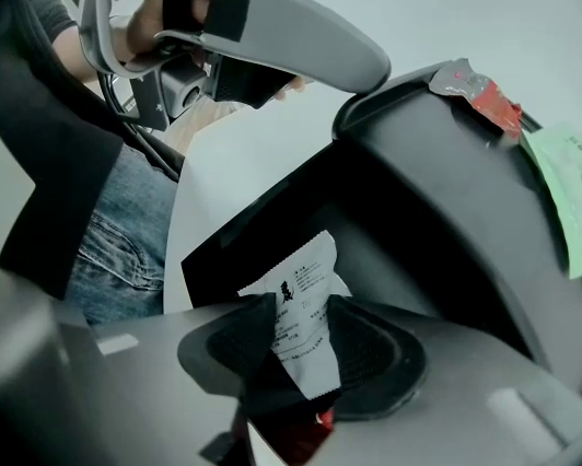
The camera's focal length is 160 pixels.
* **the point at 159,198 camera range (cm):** 19
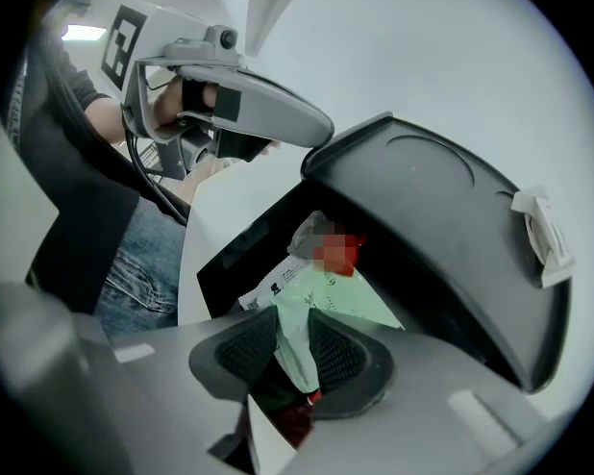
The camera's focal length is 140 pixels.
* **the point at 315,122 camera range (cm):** 7
